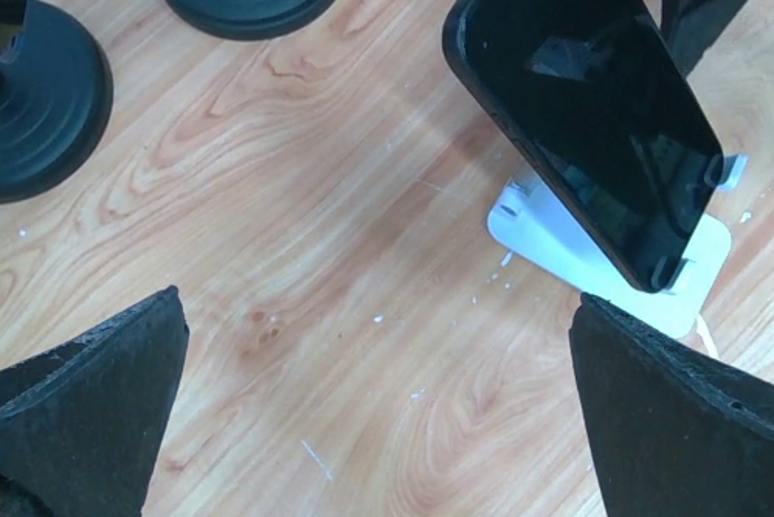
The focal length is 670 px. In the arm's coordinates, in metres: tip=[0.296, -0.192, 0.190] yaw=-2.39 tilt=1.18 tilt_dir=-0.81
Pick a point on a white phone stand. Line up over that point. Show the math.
White phone stand: pixel (534, 227)
Where the gripper would land: (389, 369)
Offset right in the picture ≈ 0.073 m
Offset up in the picture ≈ 0.069 m
Picture right, in the arm's axes = (cos(yaw), sin(yaw)) = (cos(-2.39), sin(-2.39)) = (-0.731, -0.683)
Picture up, in the arm's axes = (-sin(yaw), cos(yaw)) = (0.683, -0.731)
Move = offset right * picture right + offset up * picture up = 0.073 * (-0.731, -0.683) + 0.069 * (0.683, -0.731) = (-0.006, -0.100) m
New position = tip + move = (0.296, -0.192) + (-0.006, -0.100) = (0.290, -0.292) m
Length of the move = sqrt((-0.006)^2 + (-0.100)^2) = 0.100 m
Lined up before moving (within 0.02 m)? 0.100 >= 0.02, so no
